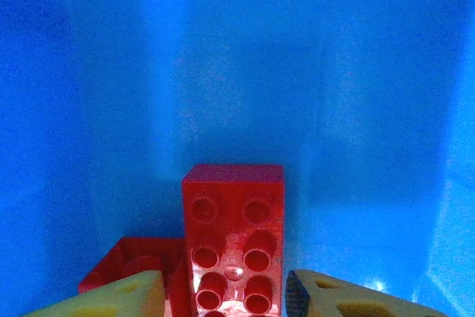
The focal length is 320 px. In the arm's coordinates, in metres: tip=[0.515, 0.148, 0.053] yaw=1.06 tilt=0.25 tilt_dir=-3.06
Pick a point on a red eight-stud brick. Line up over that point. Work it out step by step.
Red eight-stud brick: pixel (232, 248)
Spot straight below the gripper: (229, 270)
Gap right in the image ~ 0.001 m
Gap up in the image ~ 0.008 m
Image right, in the arm's axes = (cos(yaw), sin(yaw)) = (cos(1.06), sin(1.06)) = (0.489, 0.872)
Image up, in the arm's axes = (-sin(yaw), cos(yaw)) = (-0.872, 0.489)
Move = gap right * image right + gap up * image up = 0.001 * (0.489, 0.872) + 0.008 * (-0.872, 0.489) = (-0.006, 0.005) m
Goal = tip + move = (0.515, 0.148) + (-0.006, 0.005) = (0.509, 0.153) m
Distance to move = sqrt((-0.006)**2 + 0.005**2) = 0.008 m
Lined up before moving (within 0.02 m)? 0.008 < 0.02, so yes
